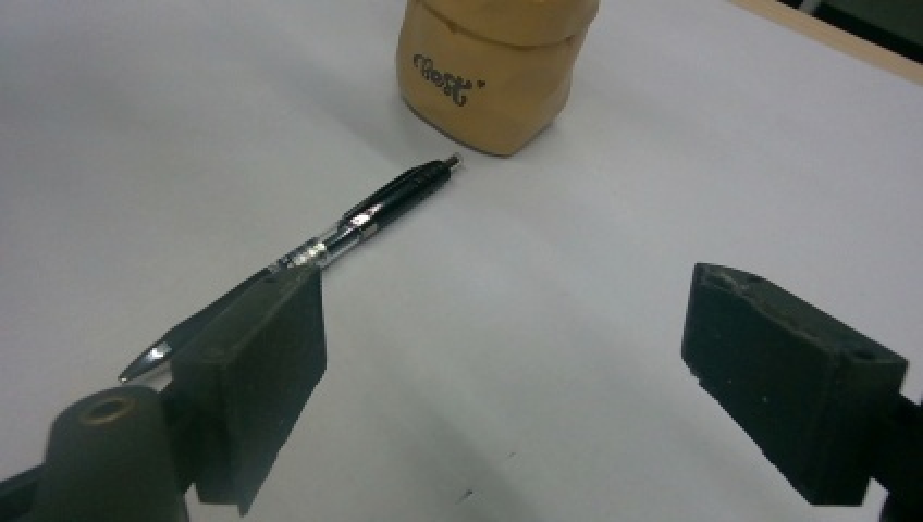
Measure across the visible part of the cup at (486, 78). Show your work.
Real size ≈ 7.9 cm
Edges: (399, 78), (571, 78)
Apparent size = 571 - 399 = 172 px
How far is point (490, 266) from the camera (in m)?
0.189
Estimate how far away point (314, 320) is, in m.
0.092
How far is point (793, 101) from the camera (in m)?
0.278
